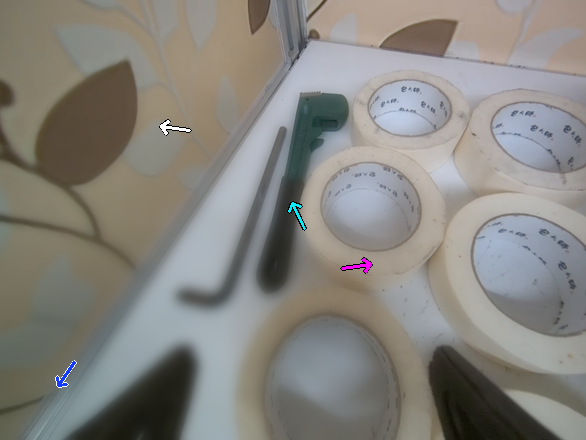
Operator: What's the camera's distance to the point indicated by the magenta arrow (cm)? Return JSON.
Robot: {"result_cm": 17.4}
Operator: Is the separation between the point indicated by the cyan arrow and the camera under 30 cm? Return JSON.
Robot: {"result": true}
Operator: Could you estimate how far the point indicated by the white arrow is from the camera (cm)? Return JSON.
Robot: {"result_cm": 27.6}
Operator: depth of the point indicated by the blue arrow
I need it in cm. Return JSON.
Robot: {"result_cm": 24.6}
